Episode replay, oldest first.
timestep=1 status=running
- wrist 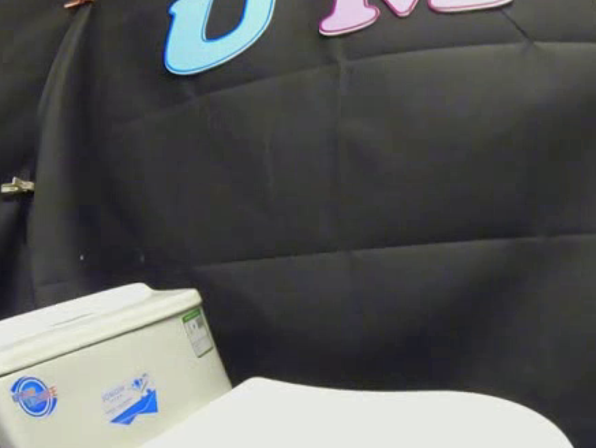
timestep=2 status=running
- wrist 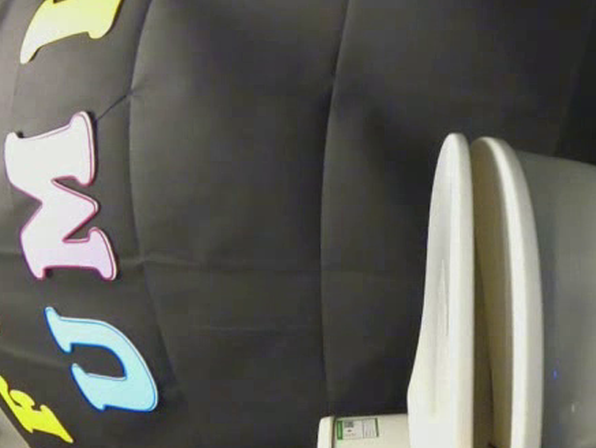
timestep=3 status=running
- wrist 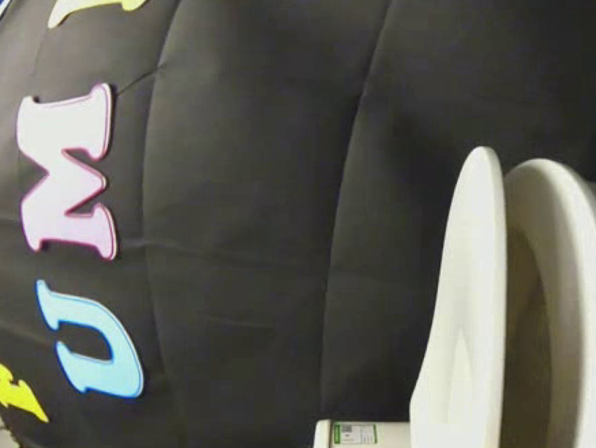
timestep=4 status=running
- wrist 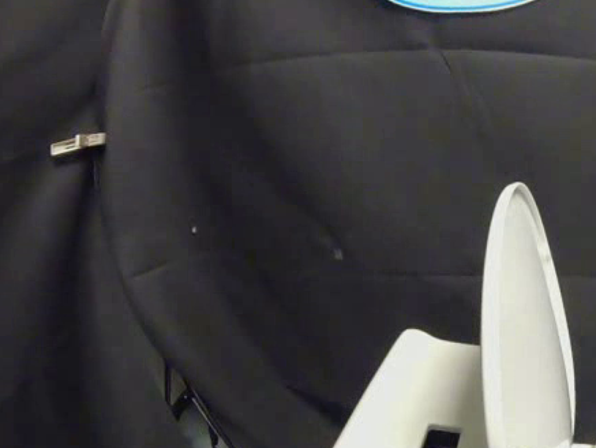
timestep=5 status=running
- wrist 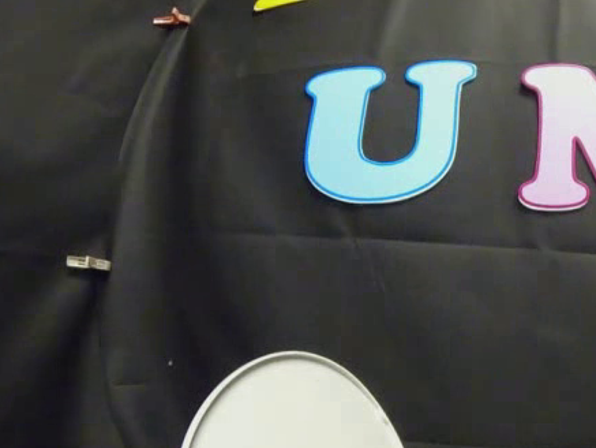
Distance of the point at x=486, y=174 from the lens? 70.2 centimeters
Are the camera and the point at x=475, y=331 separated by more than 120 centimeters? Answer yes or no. no
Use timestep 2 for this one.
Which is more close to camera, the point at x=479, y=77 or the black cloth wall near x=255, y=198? the point at x=479, y=77
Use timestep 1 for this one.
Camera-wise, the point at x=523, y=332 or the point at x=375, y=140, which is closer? the point at x=523, y=332
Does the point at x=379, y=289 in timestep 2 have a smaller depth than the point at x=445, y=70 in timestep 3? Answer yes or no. no
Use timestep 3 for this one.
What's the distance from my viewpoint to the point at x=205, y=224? 80.0 centimeters
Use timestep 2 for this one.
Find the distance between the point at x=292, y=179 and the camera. 73.6 centimeters
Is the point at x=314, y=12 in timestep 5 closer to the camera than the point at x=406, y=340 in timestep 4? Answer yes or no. no
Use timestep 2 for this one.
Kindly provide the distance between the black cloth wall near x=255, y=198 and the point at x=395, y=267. 27.7 centimeters
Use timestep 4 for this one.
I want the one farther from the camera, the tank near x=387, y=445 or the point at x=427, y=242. the point at x=427, y=242
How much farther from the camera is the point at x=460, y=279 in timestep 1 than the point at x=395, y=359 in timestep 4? 21.5 centimeters
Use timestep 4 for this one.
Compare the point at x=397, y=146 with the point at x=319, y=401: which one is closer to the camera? the point at x=397, y=146
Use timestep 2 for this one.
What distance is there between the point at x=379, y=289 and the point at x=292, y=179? 26.7 centimeters
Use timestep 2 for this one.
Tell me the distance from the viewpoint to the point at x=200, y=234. 81.2 centimeters
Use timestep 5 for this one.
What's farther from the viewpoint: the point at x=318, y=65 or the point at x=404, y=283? the point at x=318, y=65
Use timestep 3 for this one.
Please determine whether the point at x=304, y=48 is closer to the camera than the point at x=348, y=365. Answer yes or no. yes
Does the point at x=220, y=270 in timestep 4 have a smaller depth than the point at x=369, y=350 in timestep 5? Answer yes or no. no
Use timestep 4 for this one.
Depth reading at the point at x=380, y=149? 66.6 centimeters
